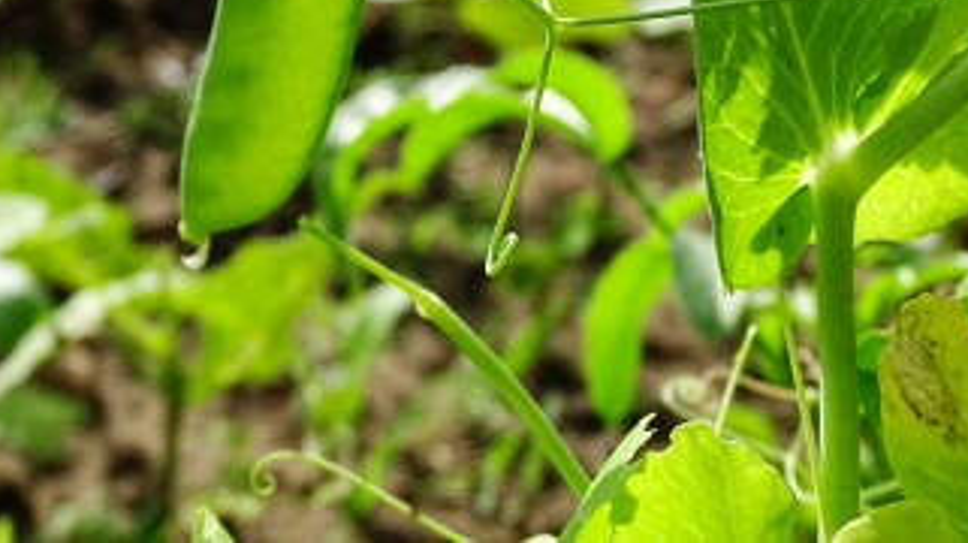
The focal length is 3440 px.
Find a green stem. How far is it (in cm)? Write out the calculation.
Position in the image: (474, 357)
Opposite edges: (306, 221), (589, 475)
Apparent span = √((589 − 306)² + (475 − 221)²) = 380 px
Physical span ≈ 5.4 cm
Depth = focal length × physical span / apparent span = 3440 × 5.4 / 380 = 48.9 cm
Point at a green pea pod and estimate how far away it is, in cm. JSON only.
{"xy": [284, 4], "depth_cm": 49.7}
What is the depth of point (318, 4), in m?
0.497
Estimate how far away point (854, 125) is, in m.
0.447
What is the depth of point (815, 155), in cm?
44.5
